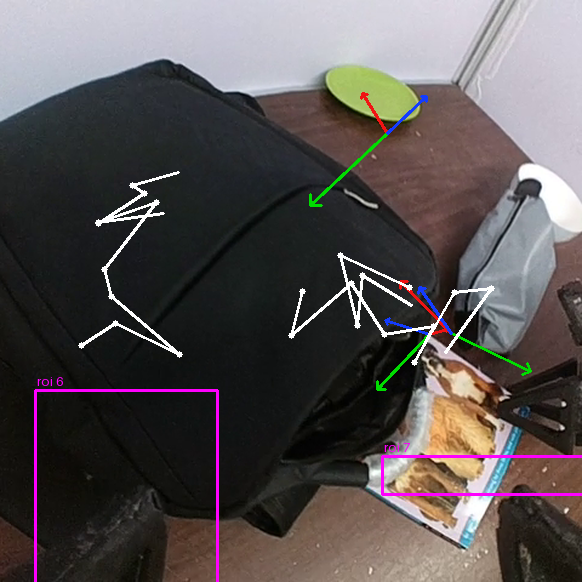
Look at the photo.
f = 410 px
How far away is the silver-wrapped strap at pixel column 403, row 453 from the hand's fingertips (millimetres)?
207
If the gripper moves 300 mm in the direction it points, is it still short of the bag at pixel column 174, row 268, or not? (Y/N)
N.
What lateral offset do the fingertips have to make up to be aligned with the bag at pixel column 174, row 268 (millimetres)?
95 left
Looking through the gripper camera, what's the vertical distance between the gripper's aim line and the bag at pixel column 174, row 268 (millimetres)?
10 up
